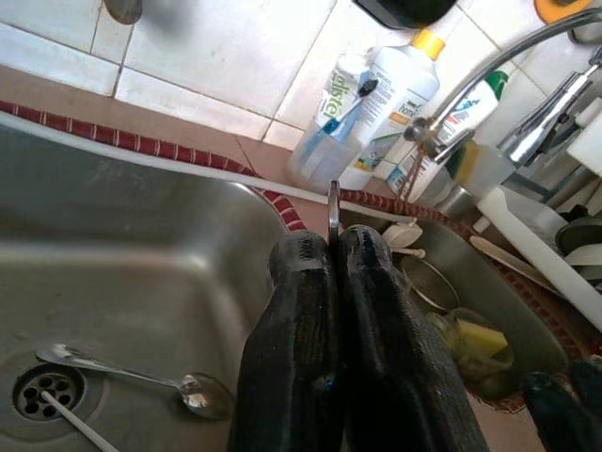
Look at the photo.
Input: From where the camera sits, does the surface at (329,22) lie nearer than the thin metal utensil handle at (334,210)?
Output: No
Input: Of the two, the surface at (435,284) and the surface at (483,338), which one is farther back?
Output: The surface at (435,284)
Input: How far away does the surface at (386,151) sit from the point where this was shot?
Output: 52.1 cm
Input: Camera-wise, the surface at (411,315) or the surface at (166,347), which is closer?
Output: The surface at (411,315)
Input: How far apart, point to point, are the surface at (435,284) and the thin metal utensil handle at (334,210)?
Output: 65.0 cm
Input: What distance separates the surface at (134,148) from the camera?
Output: 35.2 cm
